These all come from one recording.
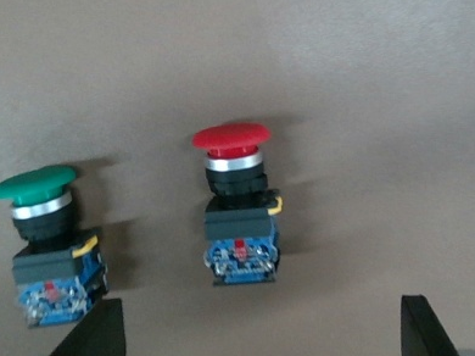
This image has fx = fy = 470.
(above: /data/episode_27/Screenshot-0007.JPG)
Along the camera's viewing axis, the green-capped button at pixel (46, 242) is 24.1 cm out.
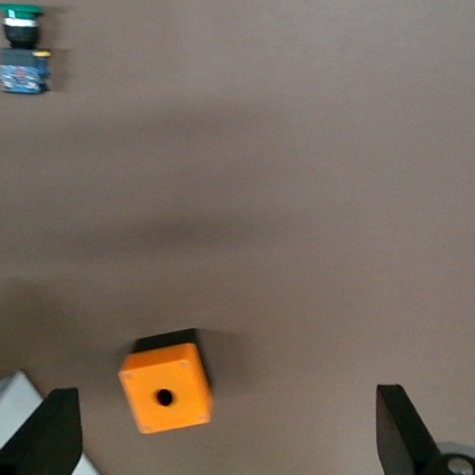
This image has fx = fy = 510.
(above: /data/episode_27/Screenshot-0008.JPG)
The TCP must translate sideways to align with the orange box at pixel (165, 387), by 8.3 cm left.
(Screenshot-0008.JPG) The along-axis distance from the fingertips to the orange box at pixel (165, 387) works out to 33.0 cm.
